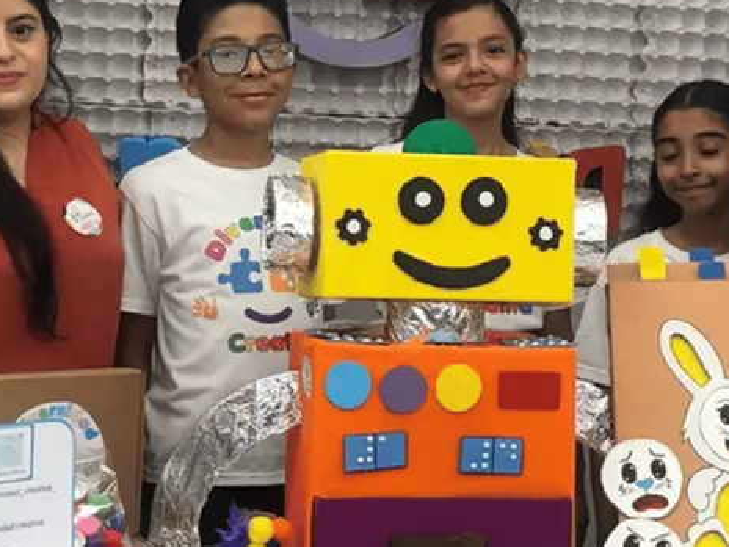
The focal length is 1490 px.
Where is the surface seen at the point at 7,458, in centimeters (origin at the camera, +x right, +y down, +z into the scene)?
(-34, 18, 143)

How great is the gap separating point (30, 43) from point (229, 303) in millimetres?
465

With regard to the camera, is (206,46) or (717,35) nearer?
(206,46)

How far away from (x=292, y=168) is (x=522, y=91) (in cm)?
124

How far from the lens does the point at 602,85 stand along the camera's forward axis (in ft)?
11.5

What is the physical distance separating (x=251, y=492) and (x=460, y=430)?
28.4 inches

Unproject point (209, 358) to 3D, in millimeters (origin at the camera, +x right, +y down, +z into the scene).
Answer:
(-226, 124, 2167)

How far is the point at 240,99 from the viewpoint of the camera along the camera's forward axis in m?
2.22

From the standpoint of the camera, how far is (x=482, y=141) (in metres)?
2.45

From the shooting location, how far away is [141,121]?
3343 mm

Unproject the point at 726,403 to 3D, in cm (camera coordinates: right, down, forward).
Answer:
(43, 15, 175)

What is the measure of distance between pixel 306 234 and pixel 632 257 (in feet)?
3.53

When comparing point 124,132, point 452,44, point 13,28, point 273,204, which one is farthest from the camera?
point 124,132

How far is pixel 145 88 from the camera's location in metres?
3.32

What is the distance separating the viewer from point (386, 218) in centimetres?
161

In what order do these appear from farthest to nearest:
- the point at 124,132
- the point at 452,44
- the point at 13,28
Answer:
the point at 124,132
the point at 452,44
the point at 13,28

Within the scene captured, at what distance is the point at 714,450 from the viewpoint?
1.74m

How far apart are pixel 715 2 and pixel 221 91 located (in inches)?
67.2

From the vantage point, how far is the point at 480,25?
2444mm

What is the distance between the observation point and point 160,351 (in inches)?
88.0

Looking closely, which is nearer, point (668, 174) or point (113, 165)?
point (668, 174)

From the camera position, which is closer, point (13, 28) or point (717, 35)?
point (13, 28)
